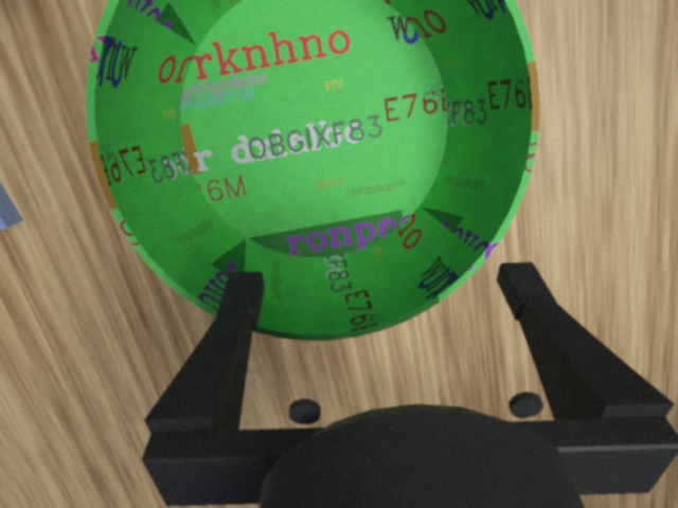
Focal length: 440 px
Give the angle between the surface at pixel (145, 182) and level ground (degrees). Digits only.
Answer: 80
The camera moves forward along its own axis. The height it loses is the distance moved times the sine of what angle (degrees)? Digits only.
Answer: 70
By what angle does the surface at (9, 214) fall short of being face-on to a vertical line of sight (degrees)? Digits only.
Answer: 90
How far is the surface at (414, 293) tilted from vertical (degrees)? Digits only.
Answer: 5
